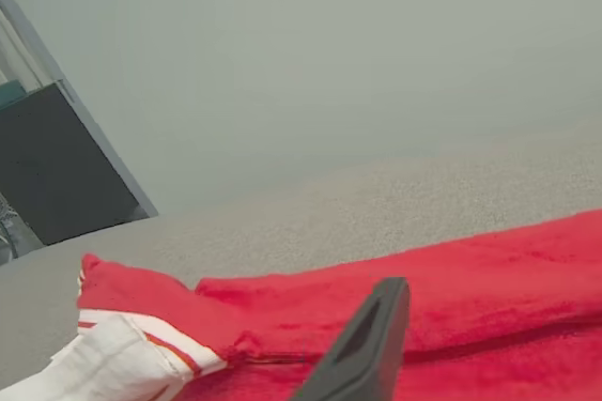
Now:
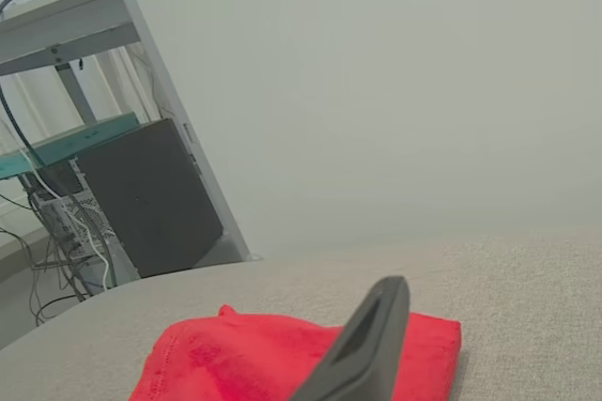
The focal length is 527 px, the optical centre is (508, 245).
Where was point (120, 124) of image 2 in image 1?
[3, 94]
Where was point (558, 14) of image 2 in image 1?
out of view
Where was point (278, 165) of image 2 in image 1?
[171, 114]
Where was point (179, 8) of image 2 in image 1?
out of view
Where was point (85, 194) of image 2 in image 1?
out of view
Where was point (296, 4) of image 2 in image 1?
out of view
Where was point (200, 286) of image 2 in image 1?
[88, 248]
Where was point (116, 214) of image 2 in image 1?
[13, 192]
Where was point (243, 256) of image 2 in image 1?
[153, 218]
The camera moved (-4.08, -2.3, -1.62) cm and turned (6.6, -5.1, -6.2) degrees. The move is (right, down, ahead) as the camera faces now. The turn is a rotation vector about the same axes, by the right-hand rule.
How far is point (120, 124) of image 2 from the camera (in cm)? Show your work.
Same point in image 1: (3, 94)
Lens distortion: too large to triangulate
Depth ≈ 161.2 cm
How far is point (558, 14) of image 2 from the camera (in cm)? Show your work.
Same point in image 1: out of view, so can't triangulate
Depth ≈ 71.9 cm
